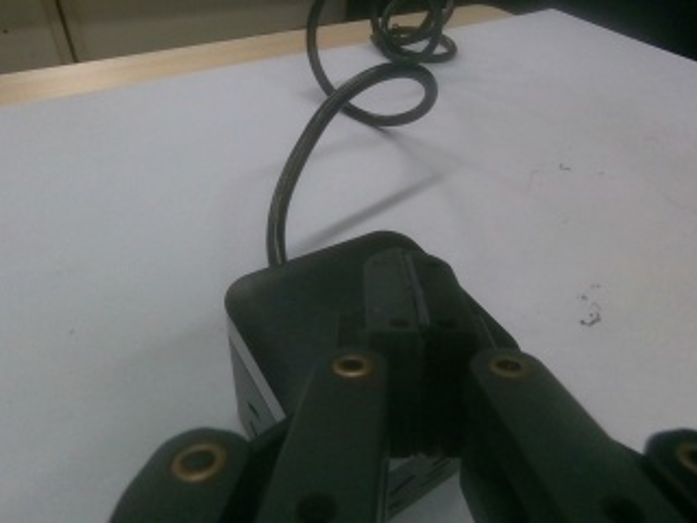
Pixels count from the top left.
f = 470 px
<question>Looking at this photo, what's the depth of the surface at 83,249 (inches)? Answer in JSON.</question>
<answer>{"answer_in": 8.2}</answer>
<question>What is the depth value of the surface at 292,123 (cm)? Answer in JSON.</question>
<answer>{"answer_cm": 30.1}</answer>
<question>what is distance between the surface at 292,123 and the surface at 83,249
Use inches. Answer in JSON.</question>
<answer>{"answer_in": 5.8}</answer>
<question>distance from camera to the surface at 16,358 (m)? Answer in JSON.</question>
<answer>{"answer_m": 0.168}</answer>
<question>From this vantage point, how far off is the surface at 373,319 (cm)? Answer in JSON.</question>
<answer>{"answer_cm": 8.4}</answer>
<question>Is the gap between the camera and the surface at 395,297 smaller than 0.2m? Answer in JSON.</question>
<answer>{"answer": true}</answer>
